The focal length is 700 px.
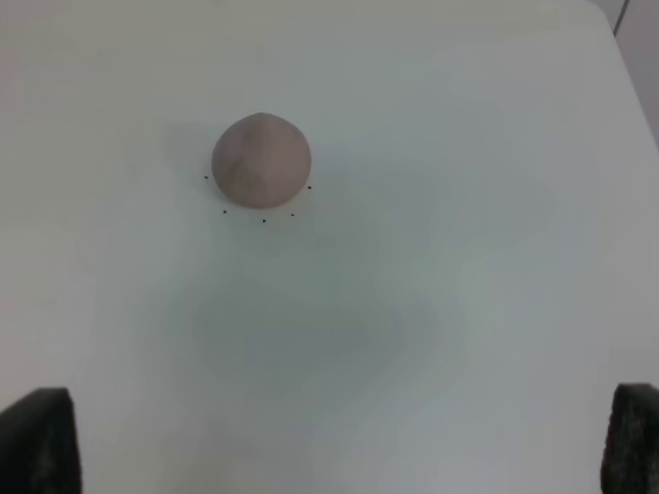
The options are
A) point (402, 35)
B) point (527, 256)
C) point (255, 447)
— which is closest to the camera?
point (255, 447)

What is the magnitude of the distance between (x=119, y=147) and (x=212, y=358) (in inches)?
8.41

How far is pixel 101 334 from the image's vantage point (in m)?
0.432

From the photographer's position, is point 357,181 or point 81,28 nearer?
point 357,181

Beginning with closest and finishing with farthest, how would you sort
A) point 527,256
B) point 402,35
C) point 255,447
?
point 255,447 < point 527,256 < point 402,35

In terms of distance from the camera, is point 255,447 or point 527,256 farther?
point 527,256

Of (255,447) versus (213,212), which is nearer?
(255,447)

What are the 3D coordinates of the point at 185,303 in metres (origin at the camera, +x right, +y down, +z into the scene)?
(-0.093, 0.036, 0.449)

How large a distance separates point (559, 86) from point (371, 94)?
0.521ft

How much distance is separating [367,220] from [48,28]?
38.0 centimetres

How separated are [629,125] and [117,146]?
0.404 metres

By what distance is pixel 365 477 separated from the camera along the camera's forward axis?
1.230 ft

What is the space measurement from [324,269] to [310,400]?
0.098 m

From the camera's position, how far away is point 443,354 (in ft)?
1.398

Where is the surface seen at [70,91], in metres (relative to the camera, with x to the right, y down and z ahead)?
(-0.220, -0.132, 0.595)

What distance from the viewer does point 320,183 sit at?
1.715 feet

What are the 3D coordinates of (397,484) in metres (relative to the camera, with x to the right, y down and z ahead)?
(0.036, 0.126, 0.373)

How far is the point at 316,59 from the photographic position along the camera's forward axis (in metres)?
0.627

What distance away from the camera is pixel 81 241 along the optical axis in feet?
1.582

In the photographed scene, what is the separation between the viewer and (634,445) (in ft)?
0.364

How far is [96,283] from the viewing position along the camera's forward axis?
0.459 metres

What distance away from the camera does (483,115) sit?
0.575 m

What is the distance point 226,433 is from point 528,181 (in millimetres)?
289
